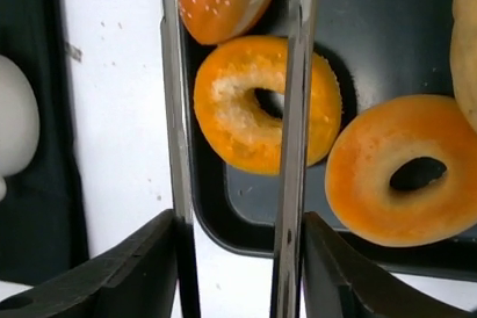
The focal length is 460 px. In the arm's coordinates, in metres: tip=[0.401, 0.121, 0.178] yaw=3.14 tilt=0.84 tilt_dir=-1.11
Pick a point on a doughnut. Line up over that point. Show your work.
Doughnut: pixel (411, 127)
Spot straight below the gripper: (345, 167)
Offset right in the picture ≈ 0.035 m
Offset up in the picture ≈ 0.024 m
Picture right, in the arm's axes = (cos(yaw), sin(yaw)) = (cos(3.14), sin(3.14)) = (-1.000, 0.002)
Picture up, in the arm's axes = (-sin(yaw), cos(yaw)) = (-0.002, -1.000)
Move = offset right × picture right + offset up × picture up = 0.035 × (-1.000, 0.002) + 0.024 × (-0.002, -1.000) = (-0.035, -0.024) m
New position = tip + move = (0.401, 0.121) + (-0.035, -0.024) = (0.366, 0.097) m
Length of the move = √((-0.035)² + (-0.024)²) = 0.042 m
Lined up before moving (within 0.02 m)? 0.042 ≥ 0.02, so no
